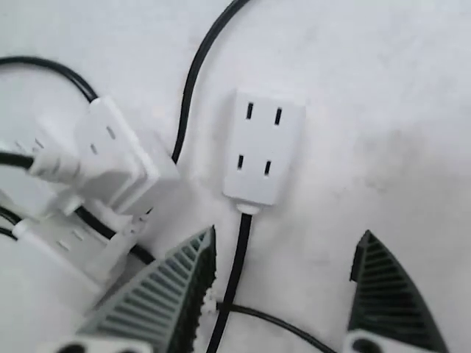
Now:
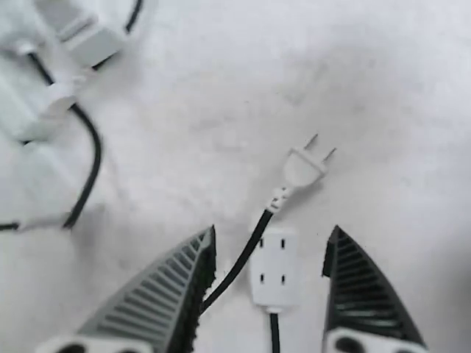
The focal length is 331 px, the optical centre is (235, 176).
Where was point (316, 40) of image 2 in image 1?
[406, 115]
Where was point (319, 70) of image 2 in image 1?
[419, 150]
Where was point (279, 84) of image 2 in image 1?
[368, 177]
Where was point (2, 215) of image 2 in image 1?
out of view
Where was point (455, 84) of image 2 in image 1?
out of view
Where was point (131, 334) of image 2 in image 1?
on the gripper
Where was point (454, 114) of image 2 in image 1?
out of view
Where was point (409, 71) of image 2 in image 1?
out of view
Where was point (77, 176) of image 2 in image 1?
hidden
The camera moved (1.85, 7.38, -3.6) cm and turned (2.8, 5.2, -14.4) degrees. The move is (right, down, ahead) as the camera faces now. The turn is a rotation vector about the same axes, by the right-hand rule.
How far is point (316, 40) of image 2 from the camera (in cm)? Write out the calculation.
Same point in image 1: (406, 115)
Lens distortion: small
Without the rotation = (406, 115) rotated by (-2.8, -5.2, 14.4) degrees = (376, 172)
Parallax in y = 172 - 40 = 132 px
Pixels from centre = 172 - 176 = -4 px
Depth = (focal length * move down - pixels from centre * move ahead) / parallax = (331 * 7.38 - (-4) * (-3.6)) / 132 = (2442.78 - 14.4) / 132 = 2428.38 / 132 = 18.4 cm
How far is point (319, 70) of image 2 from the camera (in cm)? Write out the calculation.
Same point in image 1: (419, 150)
Lens distortion: small
Without the rotation = (419, 150) rotated by (-2.8, -5.2, 14.4) degrees = (381, 208)
Parallax in y = 208 - 70 = 138 px
Pixels from centre = 208 - 176 = 32 px
Depth = (focal length * move down - pixels from centre * move ahead) / parallax = (331 * 7.38 - 32 * (-3.6)) / 138 = (2442.78 - (-115.2)) / 138 = 2557.98 / 138 = 18.5 cm
